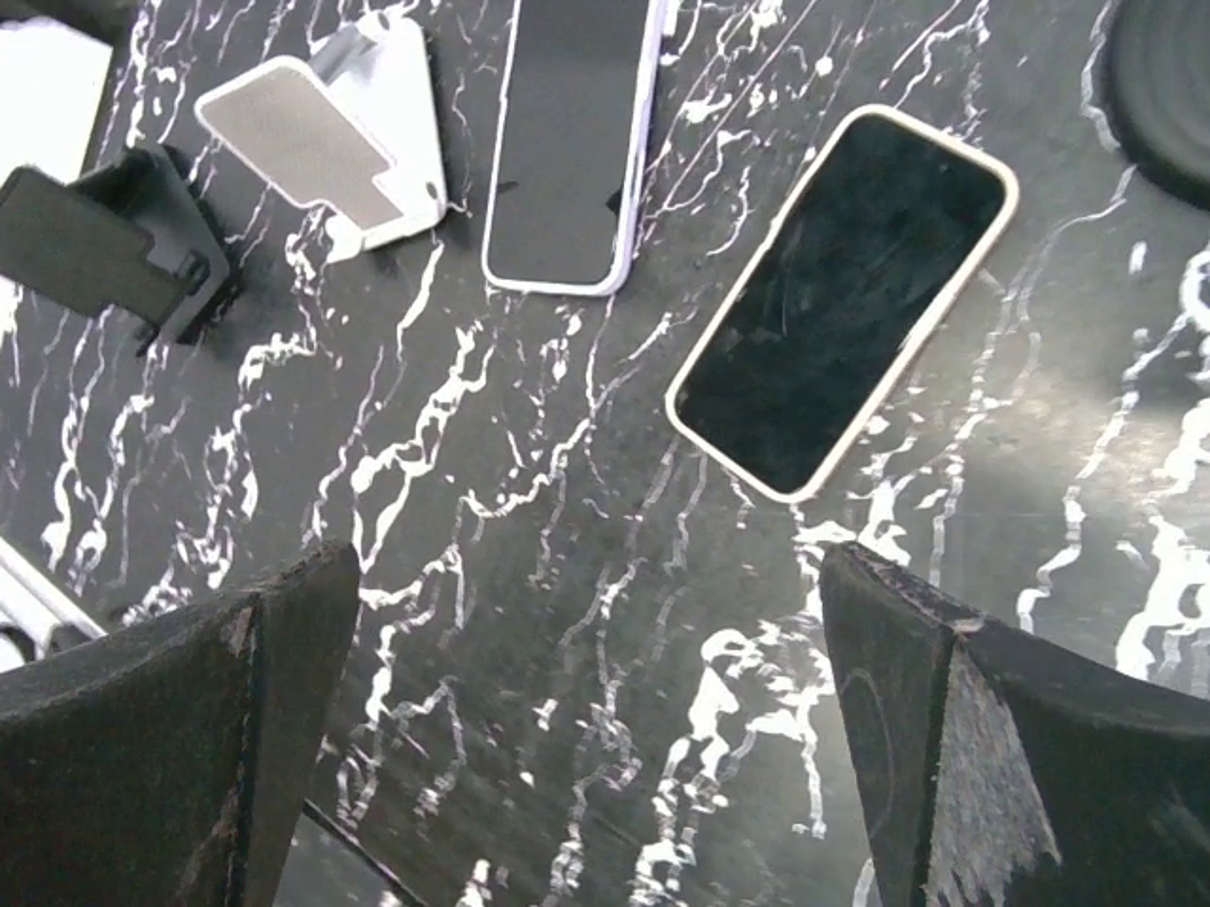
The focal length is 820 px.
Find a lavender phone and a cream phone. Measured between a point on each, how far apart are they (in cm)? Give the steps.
Lavender phone: at (570, 142), depth ≈ 37.4 cm
Cream phone: at (844, 297), depth ≈ 32.3 cm
Difference in the image plane ≈ 13.8 cm
Depth difference = 37.4 - 32.3 = 5.1 cm
Total distance = √(difference in the image plane² + depth difference²) = √(13.8² + 5.1²) = 14.7 cm
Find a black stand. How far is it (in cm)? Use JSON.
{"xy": [101, 248], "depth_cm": 43.4}
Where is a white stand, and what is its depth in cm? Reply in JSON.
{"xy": [324, 136], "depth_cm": 36.8}
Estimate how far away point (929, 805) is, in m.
0.097
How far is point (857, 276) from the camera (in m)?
0.321
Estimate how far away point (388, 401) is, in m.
0.435
